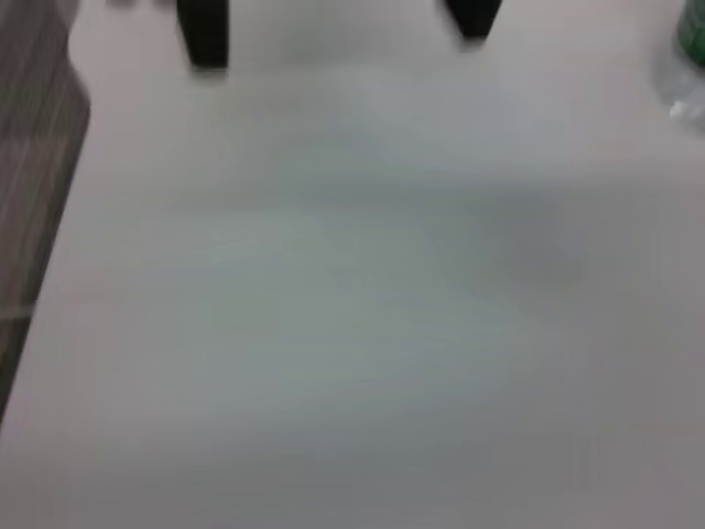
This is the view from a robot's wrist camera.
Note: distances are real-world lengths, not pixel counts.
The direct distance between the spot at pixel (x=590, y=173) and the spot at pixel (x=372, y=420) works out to 14.6 cm.
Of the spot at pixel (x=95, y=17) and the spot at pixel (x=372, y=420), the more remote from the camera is the spot at pixel (x=95, y=17).
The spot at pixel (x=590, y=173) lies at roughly 29.3 cm from the camera.
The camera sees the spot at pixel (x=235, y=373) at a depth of 25.1 cm.
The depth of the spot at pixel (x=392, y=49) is 34.2 cm.
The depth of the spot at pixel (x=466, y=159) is 30.1 cm.
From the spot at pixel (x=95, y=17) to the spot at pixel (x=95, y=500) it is 26.3 cm.
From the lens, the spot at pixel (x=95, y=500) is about 22.9 cm away.
